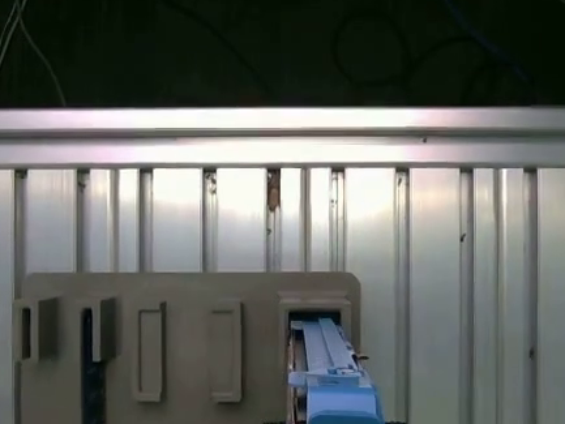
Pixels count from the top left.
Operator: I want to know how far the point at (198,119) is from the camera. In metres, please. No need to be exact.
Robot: Approx. 0.33 metres
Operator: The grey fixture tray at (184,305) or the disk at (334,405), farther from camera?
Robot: The grey fixture tray
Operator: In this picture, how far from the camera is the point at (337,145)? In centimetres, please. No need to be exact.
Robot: Approx. 32 centimetres
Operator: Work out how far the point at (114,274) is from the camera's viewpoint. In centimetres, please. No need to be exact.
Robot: Approx. 32 centimetres
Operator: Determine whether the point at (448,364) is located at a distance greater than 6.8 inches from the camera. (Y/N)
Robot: Y
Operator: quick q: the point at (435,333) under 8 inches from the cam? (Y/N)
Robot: N
